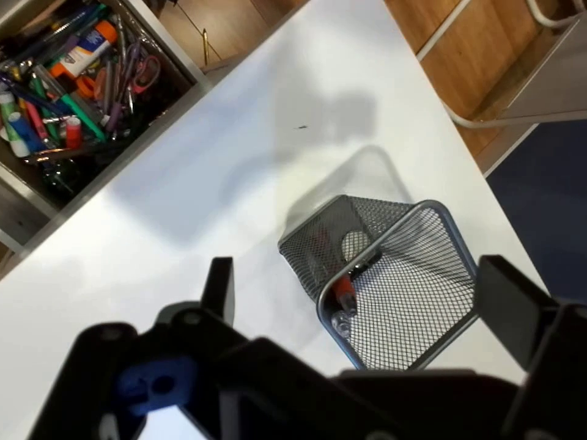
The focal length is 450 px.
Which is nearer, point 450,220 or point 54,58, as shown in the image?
point 450,220

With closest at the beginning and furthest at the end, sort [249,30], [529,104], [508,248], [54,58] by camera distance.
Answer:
1. [508,248]
2. [54,58]
3. [249,30]
4. [529,104]

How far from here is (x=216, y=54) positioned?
1.03m

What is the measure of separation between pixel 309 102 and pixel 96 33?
14.91 inches

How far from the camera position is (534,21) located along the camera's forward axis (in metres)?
1.33

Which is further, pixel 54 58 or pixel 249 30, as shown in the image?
pixel 249 30

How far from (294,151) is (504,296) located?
0.22 m

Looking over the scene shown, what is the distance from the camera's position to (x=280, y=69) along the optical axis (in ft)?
1.06

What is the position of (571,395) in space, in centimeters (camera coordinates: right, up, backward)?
(4.9, -3.1, -8.2)

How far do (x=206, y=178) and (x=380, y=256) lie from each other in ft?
0.50

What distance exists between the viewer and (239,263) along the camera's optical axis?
1.147ft

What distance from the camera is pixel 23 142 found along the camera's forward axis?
21.77 inches

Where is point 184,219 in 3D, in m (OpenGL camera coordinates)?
(-0.080, 0.001, -0.326)

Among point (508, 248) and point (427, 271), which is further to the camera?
point (508, 248)

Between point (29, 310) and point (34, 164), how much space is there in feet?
1.11

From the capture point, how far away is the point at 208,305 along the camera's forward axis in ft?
0.41

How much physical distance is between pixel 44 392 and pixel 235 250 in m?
0.17

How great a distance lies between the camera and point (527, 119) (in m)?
1.09

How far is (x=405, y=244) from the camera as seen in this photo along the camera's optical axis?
0.33 m

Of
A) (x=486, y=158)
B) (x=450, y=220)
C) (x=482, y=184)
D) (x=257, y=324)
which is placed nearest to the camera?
(x=450, y=220)

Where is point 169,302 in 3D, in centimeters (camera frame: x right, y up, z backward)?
(-9.5, -6.3, -33.8)

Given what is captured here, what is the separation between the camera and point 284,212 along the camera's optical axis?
1.152ft

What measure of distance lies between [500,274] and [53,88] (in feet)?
1.89
